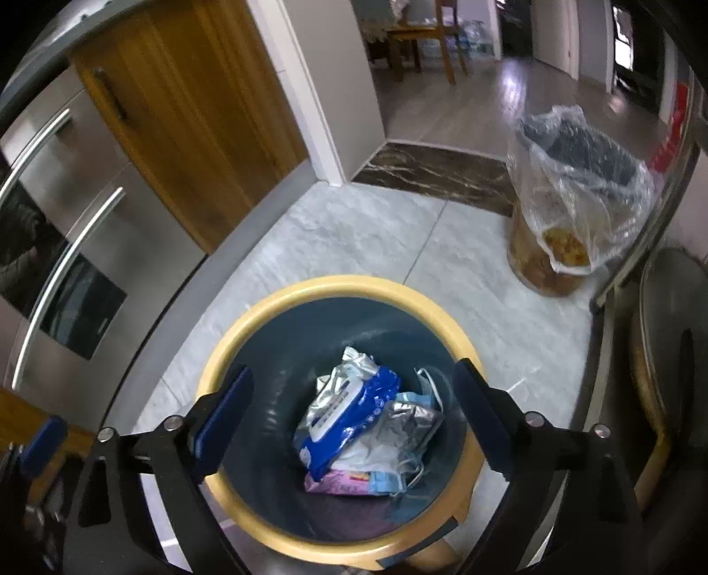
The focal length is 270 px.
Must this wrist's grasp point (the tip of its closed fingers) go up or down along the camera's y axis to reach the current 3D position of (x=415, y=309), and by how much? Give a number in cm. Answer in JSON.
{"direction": "up", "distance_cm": 2.2}

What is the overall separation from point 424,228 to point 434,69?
6.036 feet

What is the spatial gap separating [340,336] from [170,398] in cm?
53.3

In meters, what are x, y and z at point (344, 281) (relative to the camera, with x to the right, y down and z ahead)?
(-0.009, -0.011, 0.259)

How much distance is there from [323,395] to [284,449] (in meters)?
0.09

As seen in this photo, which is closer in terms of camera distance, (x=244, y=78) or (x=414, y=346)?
(x=414, y=346)

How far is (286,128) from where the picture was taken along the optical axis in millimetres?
646

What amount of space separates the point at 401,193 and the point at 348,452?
2.115ft

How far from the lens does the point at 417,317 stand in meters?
0.23

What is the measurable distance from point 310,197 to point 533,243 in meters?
0.64

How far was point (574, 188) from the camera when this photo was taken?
0.23 m

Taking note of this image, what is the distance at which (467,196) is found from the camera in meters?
0.65

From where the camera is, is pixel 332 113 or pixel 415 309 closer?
pixel 415 309

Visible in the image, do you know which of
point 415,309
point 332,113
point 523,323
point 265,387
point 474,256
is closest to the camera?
point 415,309

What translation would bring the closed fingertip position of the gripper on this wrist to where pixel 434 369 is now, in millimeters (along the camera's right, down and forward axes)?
(80, 41, 131)

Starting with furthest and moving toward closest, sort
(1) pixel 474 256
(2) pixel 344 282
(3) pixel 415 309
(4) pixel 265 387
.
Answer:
(1) pixel 474 256 > (4) pixel 265 387 > (2) pixel 344 282 > (3) pixel 415 309

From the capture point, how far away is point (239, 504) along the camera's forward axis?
0.518 feet

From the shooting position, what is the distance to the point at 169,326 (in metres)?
0.56

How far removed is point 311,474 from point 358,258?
0.46 metres

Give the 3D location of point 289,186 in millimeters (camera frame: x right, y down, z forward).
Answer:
(-191, -314, 751)

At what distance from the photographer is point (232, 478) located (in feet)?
0.62

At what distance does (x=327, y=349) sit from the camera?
341 mm

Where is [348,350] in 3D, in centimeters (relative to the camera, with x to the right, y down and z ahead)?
(-0.7, 7.4, 34.4)

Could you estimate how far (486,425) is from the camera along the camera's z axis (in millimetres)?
77

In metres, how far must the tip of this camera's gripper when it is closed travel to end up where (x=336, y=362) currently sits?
0.25

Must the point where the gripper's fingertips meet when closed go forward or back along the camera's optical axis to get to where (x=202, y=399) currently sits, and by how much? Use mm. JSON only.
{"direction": "back", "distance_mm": 48}
